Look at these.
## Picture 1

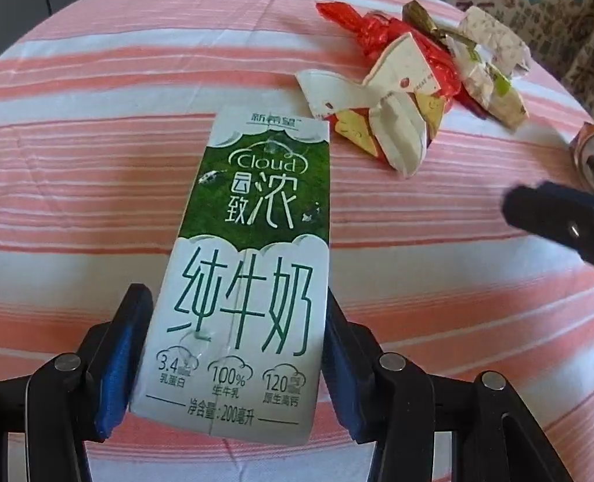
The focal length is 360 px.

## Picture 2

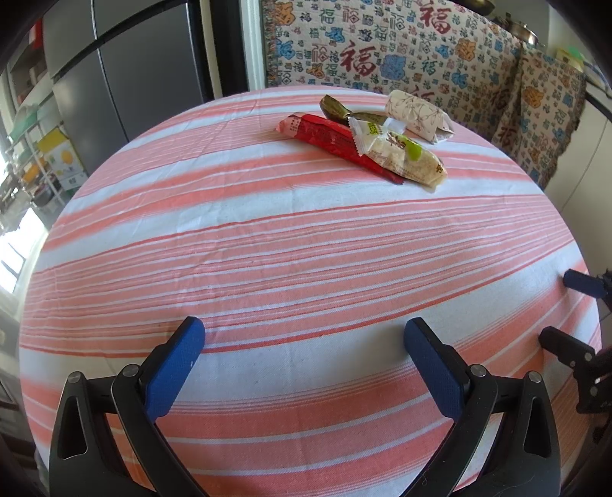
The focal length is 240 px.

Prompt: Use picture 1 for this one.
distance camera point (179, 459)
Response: 107 millimetres

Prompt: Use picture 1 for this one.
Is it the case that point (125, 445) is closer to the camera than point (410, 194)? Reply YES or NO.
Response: YES

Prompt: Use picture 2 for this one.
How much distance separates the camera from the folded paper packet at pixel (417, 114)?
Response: 225 millimetres

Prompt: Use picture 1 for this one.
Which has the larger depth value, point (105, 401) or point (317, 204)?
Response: point (317, 204)

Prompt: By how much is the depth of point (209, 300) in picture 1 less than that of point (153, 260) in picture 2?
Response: 46 millimetres

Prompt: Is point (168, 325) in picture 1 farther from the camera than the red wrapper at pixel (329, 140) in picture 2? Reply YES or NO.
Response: NO

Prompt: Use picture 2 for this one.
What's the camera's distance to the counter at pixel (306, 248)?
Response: 146 millimetres

